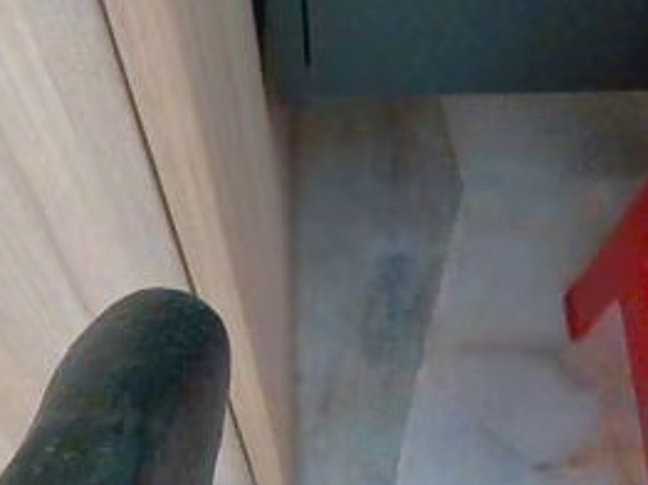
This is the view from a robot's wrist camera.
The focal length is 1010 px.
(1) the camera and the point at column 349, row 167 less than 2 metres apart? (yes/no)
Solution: Yes.
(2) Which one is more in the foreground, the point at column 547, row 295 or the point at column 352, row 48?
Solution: The point at column 352, row 48.
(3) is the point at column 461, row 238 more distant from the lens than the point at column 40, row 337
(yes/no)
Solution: Yes.
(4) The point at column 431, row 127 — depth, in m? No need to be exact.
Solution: Around 0.84 metres.
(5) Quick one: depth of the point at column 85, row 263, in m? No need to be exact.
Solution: Around 0.34 metres.
